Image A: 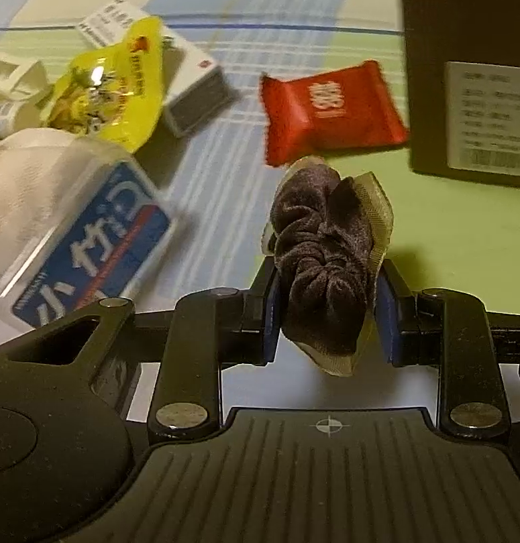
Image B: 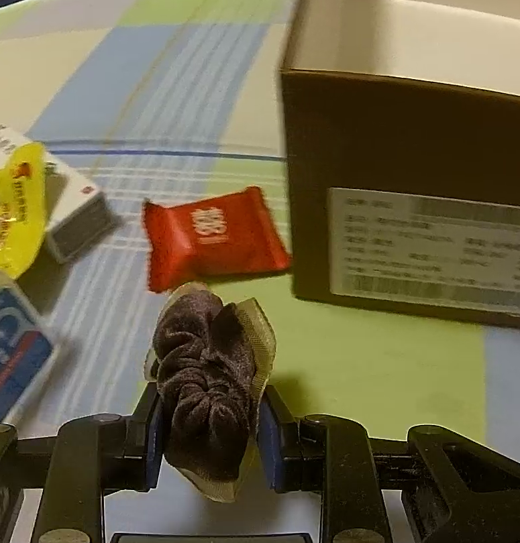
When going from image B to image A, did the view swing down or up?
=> down
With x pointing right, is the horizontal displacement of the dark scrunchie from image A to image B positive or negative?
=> negative
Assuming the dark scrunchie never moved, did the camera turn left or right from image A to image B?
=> right
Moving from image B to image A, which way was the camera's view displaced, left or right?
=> left
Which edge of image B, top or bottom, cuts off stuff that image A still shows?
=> bottom
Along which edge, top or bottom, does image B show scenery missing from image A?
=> top
